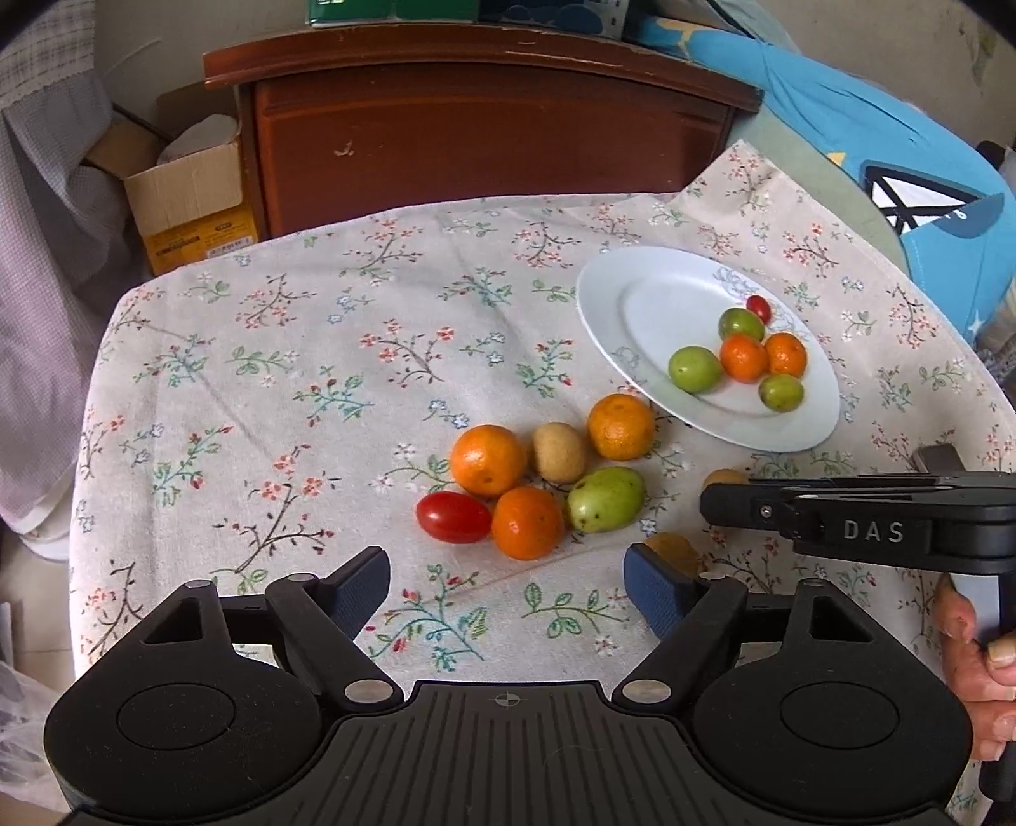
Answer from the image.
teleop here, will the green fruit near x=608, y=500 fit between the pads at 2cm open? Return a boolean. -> False
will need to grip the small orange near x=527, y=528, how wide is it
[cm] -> 2.9cm
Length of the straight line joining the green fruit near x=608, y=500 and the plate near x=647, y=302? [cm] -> 18.3cm
